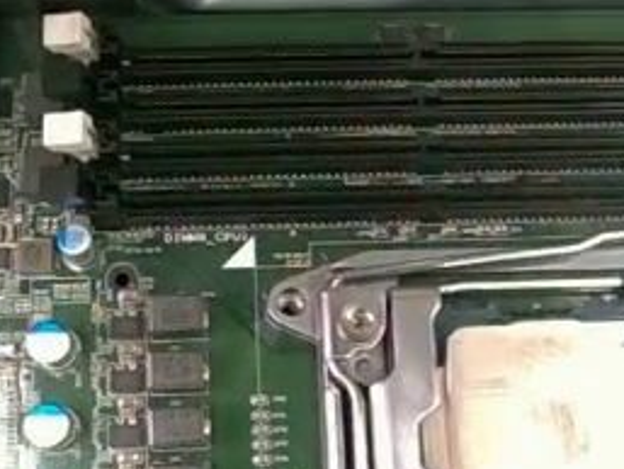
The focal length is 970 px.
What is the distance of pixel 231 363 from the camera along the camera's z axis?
0.181 metres

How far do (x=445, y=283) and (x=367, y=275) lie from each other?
0.049 feet

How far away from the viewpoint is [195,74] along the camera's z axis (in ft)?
0.635

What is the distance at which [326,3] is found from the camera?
0.674 feet

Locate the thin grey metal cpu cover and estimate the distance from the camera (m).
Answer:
(416, 419), 0.174 m

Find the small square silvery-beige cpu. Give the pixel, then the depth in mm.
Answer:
(562,443), 173 mm

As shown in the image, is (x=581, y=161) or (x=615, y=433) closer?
(x=615, y=433)

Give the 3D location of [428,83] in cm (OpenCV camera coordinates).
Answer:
(2.4, -3.0, 19.8)

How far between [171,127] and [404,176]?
47mm

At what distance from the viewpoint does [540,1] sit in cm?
20.7

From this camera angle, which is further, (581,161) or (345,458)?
(581,161)

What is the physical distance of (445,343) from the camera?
0.589 ft

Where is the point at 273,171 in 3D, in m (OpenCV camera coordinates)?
(-0.008, -0.012, 0.191)

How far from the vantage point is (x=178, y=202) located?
0.613 feet

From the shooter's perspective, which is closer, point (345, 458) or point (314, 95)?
point (345, 458)

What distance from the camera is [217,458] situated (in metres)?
0.176

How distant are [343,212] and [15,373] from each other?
6.9 centimetres

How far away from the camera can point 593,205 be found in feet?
0.636

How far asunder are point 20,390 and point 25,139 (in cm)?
5.0
